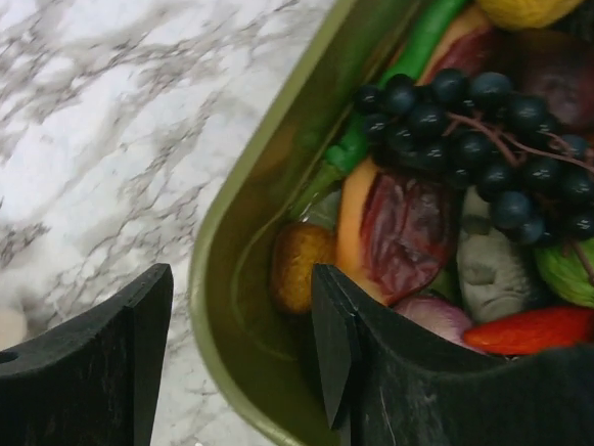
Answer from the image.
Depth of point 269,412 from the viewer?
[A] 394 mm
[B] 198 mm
B
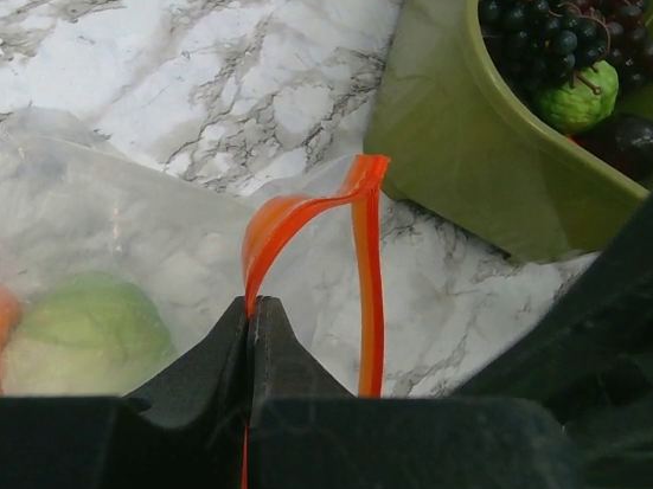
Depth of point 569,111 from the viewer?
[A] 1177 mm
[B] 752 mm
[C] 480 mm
C
